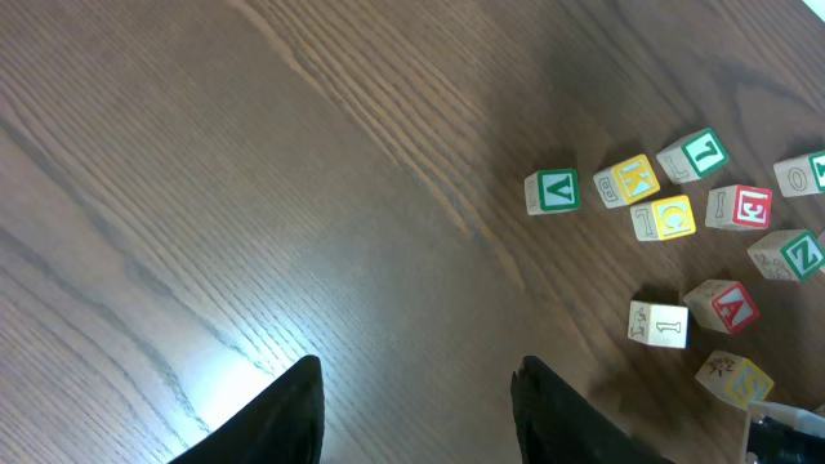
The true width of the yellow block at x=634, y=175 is 2.9cm.
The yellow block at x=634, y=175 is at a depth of 31.2cm.
